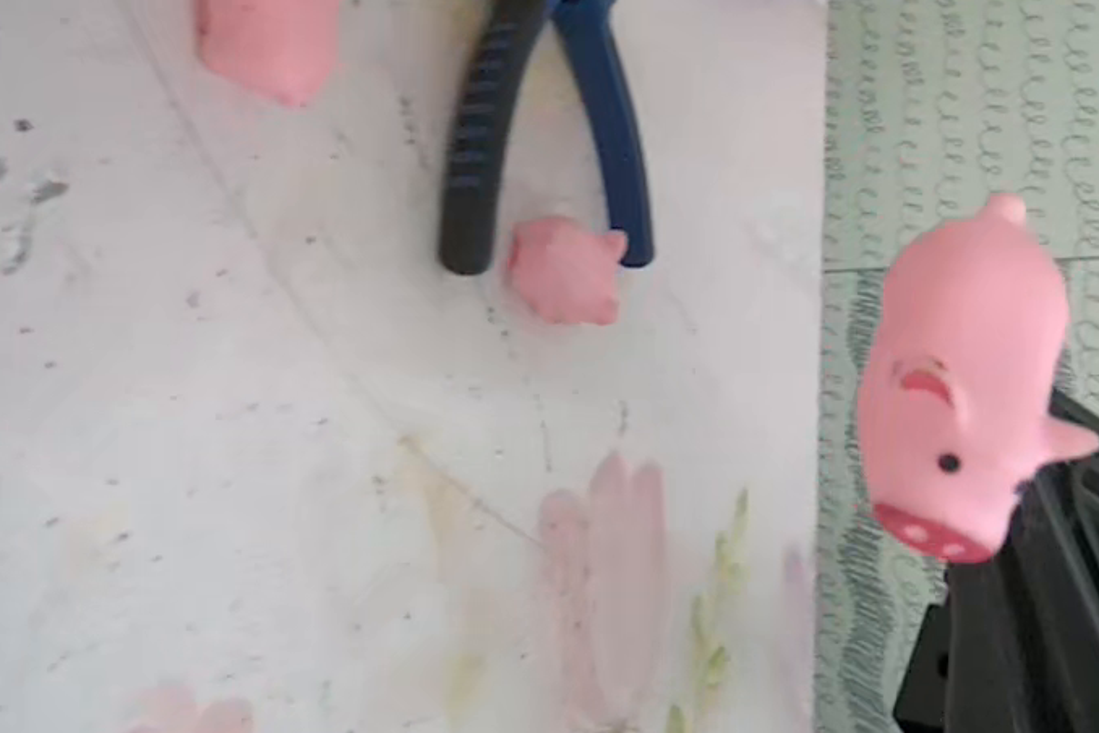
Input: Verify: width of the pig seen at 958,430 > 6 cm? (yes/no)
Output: no
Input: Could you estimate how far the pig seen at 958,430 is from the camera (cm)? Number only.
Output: 15.1
